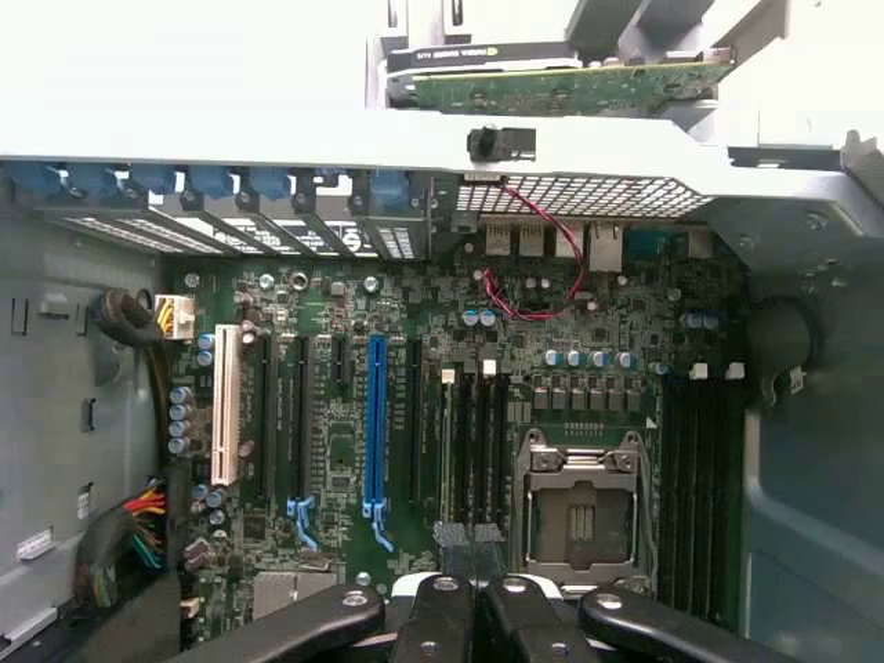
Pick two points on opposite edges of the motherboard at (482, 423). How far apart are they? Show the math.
True size ≈ 27.2 cm
Endpoints: (172, 451), (663, 408)
Apparent size = √((663 - 172)² + (451 - 408)²) = 493 px
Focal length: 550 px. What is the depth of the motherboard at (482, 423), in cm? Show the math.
Distance from the camera = focal length × true size / apparent size = 550 × 27.2 / 493 = 30.3 cm
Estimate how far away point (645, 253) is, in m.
0.304
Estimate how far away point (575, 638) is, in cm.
7.9
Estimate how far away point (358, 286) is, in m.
0.304
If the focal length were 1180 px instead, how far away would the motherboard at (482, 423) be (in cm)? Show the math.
Distance from the camera = focal length × true size / apparent size = 1180 × 27.2 / 493 = 65.1 cm
